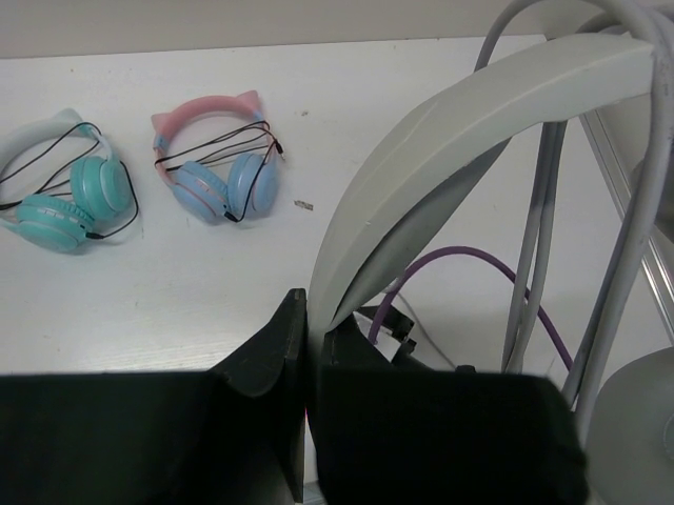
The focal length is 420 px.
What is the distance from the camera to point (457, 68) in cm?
77.4

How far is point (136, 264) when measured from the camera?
58.2 centimetres

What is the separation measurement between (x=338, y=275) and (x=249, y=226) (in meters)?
0.542

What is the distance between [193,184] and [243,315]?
0.191m

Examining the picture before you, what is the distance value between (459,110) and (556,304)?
66.6cm

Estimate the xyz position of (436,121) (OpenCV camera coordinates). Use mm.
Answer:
(22, -30, 91)

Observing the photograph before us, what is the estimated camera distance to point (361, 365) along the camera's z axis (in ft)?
0.272

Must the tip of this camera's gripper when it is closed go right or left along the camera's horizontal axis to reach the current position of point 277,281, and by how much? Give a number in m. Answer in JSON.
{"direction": "left", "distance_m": 0.081}

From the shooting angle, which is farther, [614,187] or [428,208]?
[614,187]

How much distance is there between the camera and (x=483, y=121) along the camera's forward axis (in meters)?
0.082

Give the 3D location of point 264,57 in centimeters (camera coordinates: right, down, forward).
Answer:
(-12.6, -34.7, 71.7)

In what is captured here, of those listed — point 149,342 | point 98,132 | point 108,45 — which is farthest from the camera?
point 108,45

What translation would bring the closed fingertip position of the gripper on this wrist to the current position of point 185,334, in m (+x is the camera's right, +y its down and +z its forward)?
(-0.201, 0.090, 0.414)

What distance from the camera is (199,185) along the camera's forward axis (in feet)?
1.812

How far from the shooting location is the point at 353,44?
2.475ft

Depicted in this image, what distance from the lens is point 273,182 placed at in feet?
1.955

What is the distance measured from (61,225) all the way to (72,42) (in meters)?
0.328

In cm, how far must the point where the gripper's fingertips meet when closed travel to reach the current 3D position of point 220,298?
46.6

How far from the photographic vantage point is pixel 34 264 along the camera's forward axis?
56.1cm

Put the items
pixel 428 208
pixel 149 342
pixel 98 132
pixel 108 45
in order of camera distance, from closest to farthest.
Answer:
pixel 428 208 < pixel 149 342 < pixel 98 132 < pixel 108 45

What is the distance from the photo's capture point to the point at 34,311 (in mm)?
543

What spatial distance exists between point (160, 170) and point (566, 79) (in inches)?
23.53

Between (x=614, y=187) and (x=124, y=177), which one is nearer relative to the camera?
(x=124, y=177)

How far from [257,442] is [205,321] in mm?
548

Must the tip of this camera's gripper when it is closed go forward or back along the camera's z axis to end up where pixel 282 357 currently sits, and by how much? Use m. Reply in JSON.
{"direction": "back", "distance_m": 0.061}

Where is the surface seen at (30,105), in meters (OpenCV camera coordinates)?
(-0.471, -0.231, 0.628)

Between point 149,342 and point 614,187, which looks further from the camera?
point 614,187
